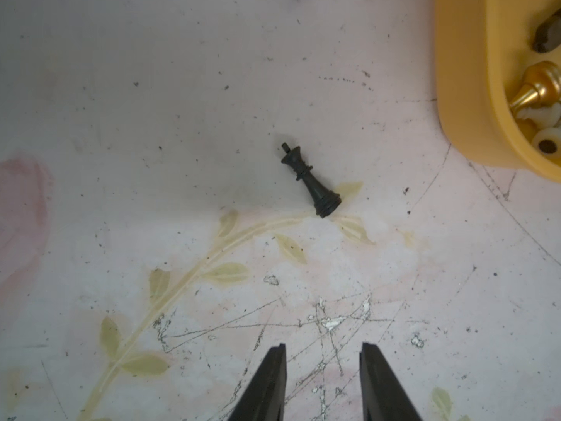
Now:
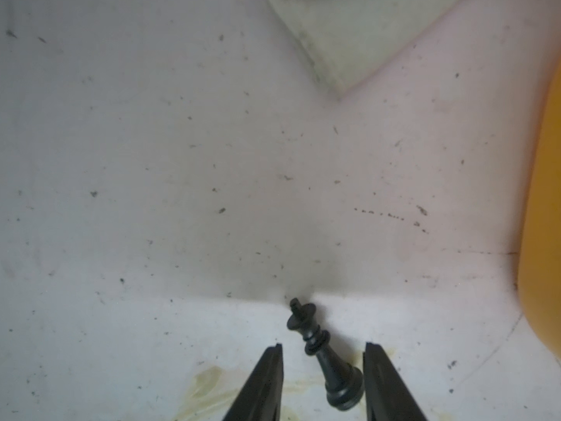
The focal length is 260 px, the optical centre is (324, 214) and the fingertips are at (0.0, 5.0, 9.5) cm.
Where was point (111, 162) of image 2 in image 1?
[146, 60]
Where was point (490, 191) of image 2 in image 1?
[410, 54]
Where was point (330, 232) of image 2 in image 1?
[304, 96]
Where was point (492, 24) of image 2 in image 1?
out of view
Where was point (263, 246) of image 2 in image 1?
[258, 111]
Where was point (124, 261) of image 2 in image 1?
[161, 132]
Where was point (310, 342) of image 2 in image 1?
[299, 171]
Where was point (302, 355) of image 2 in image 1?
[295, 192]
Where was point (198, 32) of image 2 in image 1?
out of view
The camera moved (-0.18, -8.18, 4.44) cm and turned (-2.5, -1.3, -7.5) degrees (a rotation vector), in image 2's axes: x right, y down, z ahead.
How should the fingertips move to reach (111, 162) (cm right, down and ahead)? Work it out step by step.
Match in image 1: (146, 60)
Lens distortion: small
With the camera's turn undone = (146, 60) rotated by (2.5, 1.3, 7.5) degrees = (172, 25)
Disparity in y = 25 - 162 = -137 px
Pixels from centre = 25 - 214 = -189 px
Depth = (focal length × move down - pixels from centre × move ahead) / disparity = (260 × (-8.18) - (-189) × 4.44) / (-137) = (-2126.8 - (-839.16)) / (-137) = -1287.64 / (-137) = 9.4 cm
Right of the camera = (x - centre x) × depth / focal length = (111 - 324) × 9.4 / 260 = -7.7 cm
Down from the camera = (y - centre y) × depth / focal length = (162 - 214) × 9.4 / 260 = -1.9 cm
From the fingertips = (right, down, depth) - fingertips = (-7.7, -1.9, 9.4) - (0.0, 5.0, 9.5) = (-7.7, -6.9, -0.1) cm
Is that point where the fingertips would close? no
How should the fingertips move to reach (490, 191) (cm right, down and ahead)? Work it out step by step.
Match in image 1: (410, 54)
Lens distortion: small, but non-square pixels can throw off triangulation
Estimated depth ≈ 11.0 cm
Right of the camera = (x - centre x) × depth / focal length = (490 - 324) × 11.0 / 260 = 7.0 cm
Down from the camera = (y - centre y) × depth / focal length = (191 - 214) × 11.0 / 260 = -1.0 cm
From the fingertips = (right, down, depth) - fingertips = (7.0, -1.0, 11.0) - (0.0, 5.0, 9.5) = (7.0, -6.0, 1.5) cm
Is that point where the fingertips would close? no
